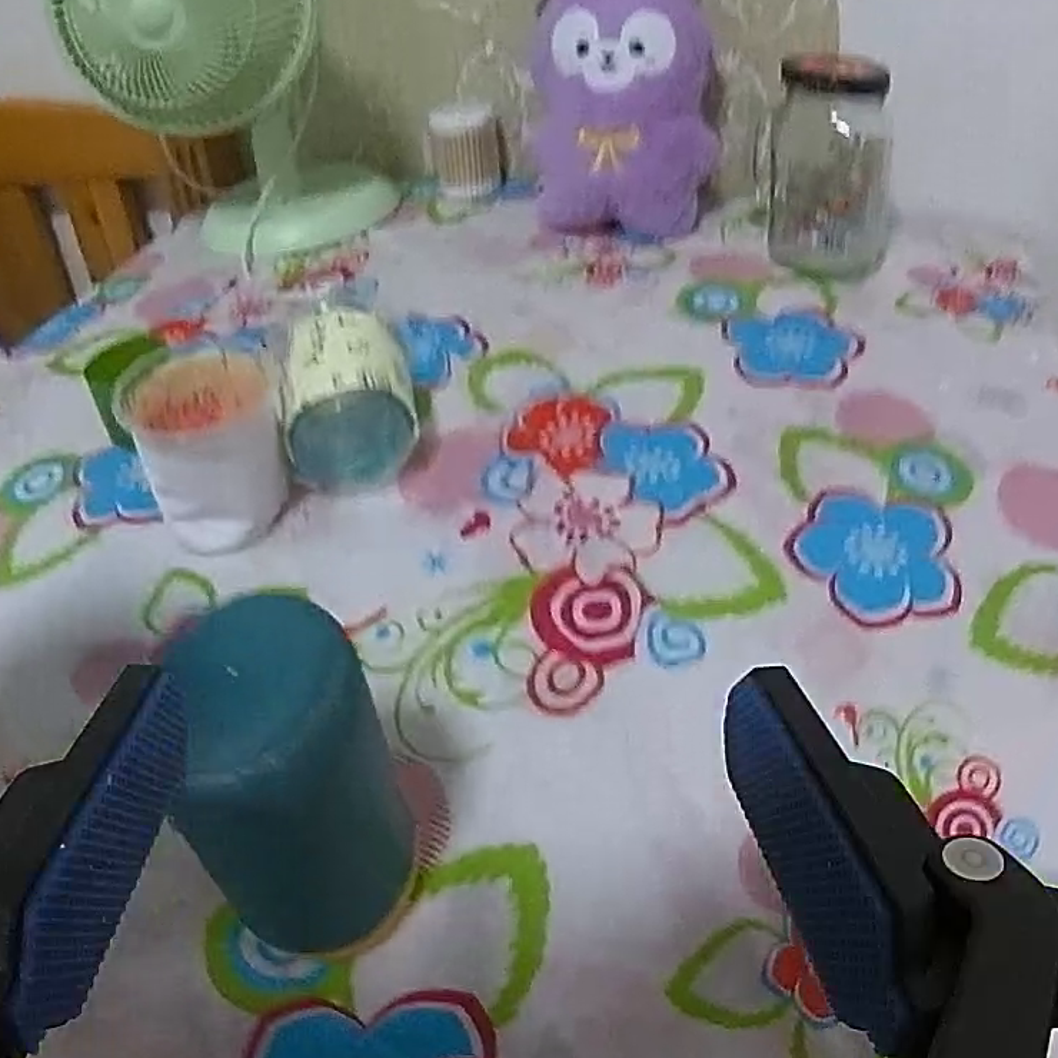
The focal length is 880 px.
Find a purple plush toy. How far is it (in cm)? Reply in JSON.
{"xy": [622, 46], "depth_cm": 56.8}
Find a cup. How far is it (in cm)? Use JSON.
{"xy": [193, 408], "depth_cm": 38.4}
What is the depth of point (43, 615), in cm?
37.3
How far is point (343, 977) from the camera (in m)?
0.23
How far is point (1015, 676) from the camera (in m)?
0.28
